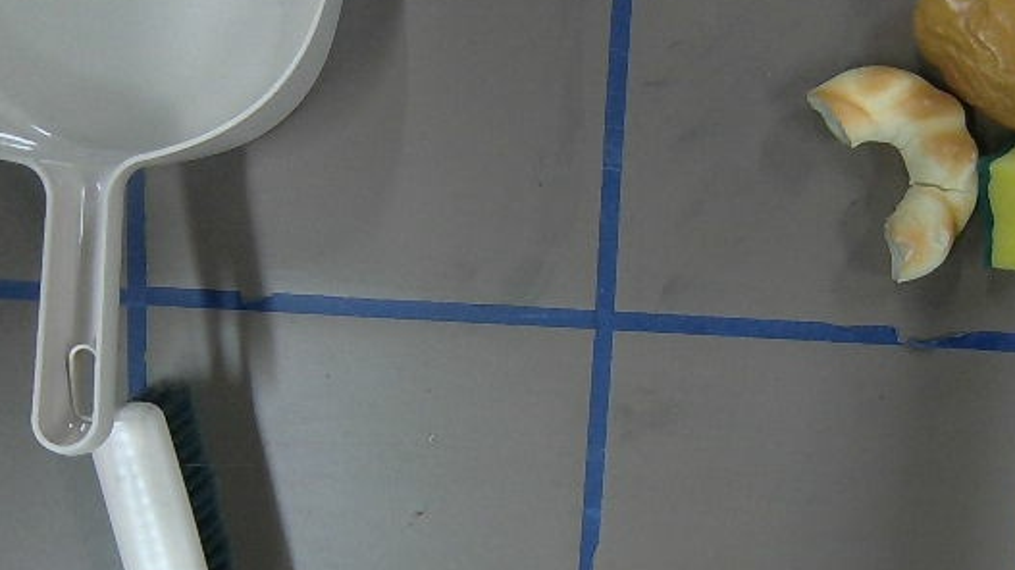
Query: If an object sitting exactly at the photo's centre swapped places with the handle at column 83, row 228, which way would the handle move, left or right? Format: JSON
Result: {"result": "right"}
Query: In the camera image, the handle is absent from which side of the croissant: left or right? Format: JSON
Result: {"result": "right"}
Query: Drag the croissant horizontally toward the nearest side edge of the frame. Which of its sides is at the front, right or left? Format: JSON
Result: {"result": "right"}
